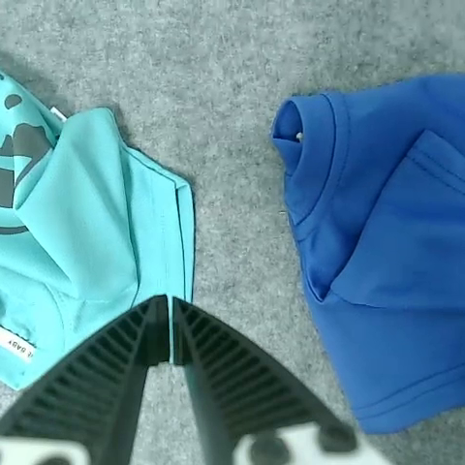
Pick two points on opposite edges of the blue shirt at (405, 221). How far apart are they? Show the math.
Real size ≈ 18.0 cm
Edges: (385, 86), (435, 413)
Size in pixels = √((435 - 385)² + (413 - 86)²) = 331 px
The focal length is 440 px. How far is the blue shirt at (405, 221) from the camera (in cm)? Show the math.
Distance from the camera = focal length × real size / size in pixels = 440 × 18.0 / 331 = 23.9 cm
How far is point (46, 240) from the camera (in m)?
0.23
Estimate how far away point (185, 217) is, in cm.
25.9
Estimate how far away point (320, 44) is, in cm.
25.4
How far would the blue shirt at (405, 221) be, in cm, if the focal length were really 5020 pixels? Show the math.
Distance from the camera = focal length × real size / size in pixels = 5020 × 18.0 / 331 = 273.0 cm
